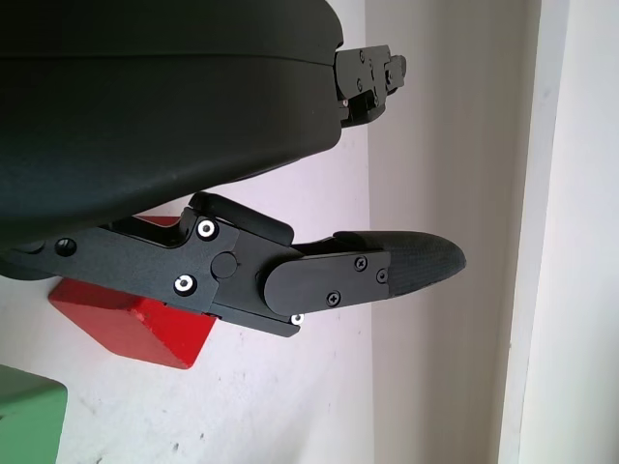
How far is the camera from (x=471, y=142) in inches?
19.60

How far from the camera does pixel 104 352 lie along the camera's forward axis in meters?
0.17

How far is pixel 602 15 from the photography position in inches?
16.78

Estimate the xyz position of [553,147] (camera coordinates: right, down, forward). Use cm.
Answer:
(30.3, -10.1, 46.5)

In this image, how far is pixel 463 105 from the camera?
0.49 metres

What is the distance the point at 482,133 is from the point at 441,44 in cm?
12.5

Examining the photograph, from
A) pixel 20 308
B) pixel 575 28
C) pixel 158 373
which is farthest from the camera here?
pixel 575 28

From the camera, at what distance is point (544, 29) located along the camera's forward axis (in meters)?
0.43

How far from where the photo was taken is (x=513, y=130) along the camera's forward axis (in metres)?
0.47

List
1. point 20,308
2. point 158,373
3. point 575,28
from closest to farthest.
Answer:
point 20,308
point 158,373
point 575,28

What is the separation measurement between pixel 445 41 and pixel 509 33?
0.07 meters

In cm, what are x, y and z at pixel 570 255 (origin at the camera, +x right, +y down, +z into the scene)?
(34.8, 3.6, 50.1)

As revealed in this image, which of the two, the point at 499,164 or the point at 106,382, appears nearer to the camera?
the point at 106,382

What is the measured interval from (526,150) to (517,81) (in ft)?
0.28

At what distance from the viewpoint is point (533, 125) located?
1.507 ft

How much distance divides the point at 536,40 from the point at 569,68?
0.172 feet

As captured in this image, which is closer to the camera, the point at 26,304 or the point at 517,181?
the point at 26,304

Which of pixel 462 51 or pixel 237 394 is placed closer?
pixel 237 394

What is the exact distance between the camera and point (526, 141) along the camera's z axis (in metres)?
0.47

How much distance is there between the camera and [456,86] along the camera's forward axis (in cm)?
48.7

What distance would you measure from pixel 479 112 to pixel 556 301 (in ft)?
0.93

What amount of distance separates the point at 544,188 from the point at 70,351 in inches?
20.29

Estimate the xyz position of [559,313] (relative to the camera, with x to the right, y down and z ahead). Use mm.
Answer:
(352, 120, 528)
